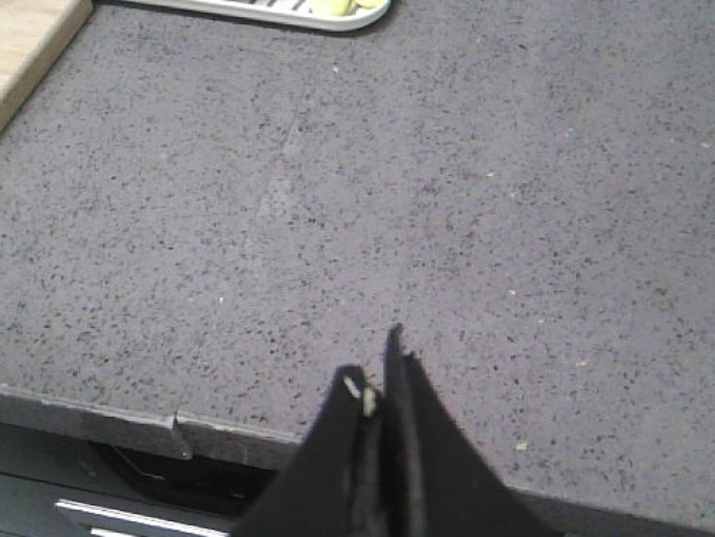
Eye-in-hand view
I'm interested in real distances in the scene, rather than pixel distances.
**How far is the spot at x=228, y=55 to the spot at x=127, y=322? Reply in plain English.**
The direct distance between the spot at x=228, y=55 and the spot at x=127, y=322 works out to 0.191 meters.

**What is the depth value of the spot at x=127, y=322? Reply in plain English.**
The spot at x=127, y=322 appears at a camera distance of 0.326 meters.

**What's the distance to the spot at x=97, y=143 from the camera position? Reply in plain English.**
The estimated depth of the spot at x=97, y=143 from the camera is 0.391 meters.

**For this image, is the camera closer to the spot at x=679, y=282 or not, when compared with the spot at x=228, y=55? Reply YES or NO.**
YES.

